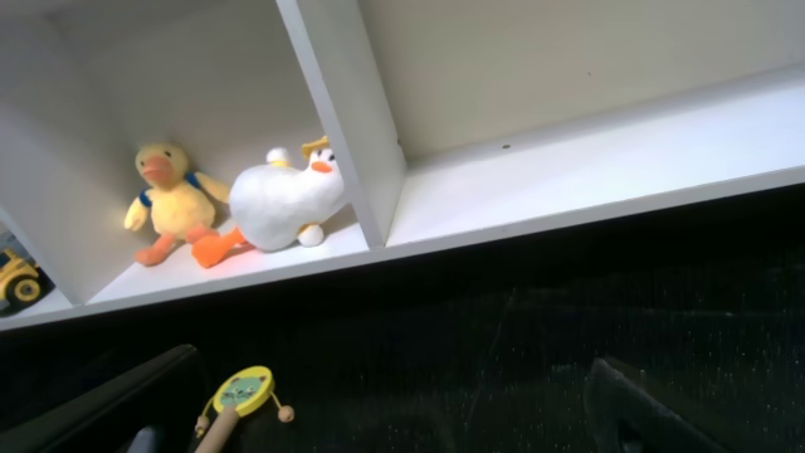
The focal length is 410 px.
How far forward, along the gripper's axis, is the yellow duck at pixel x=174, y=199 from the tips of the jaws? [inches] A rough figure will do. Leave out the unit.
13

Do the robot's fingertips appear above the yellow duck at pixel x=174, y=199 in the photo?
no

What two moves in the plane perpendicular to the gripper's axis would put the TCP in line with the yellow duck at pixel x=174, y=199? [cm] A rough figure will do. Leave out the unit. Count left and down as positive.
[25, 11]

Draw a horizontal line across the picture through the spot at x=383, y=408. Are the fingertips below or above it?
above

